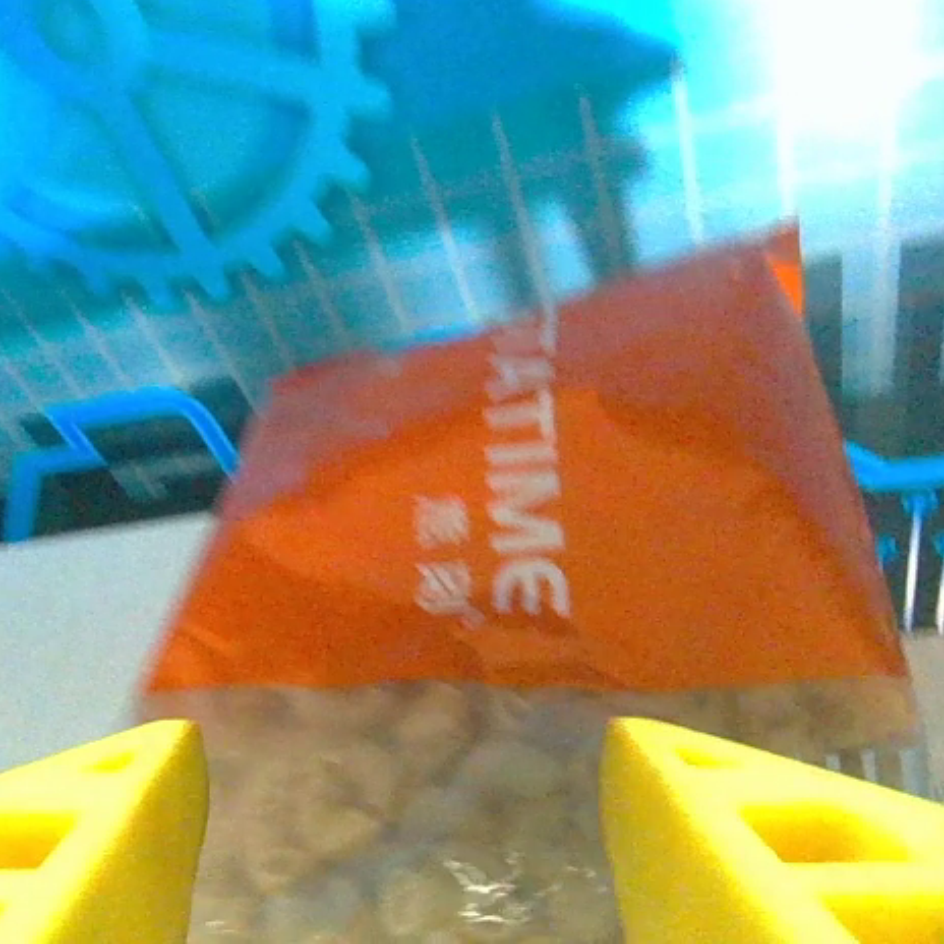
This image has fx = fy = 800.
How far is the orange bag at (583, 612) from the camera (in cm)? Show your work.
True size ≈ 14.7 cm
Opposite edges: (184, 713), (871, 541)
Size in pixels = √((871 - 184)² + (713 - 541)²) = 708 px
Distance from the camera = focal length × true size / size in pixels = 800 × 14.7 / 708 = 16.6 cm
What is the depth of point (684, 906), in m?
0.07
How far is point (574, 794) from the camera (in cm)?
13.4
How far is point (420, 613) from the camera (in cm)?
17.1
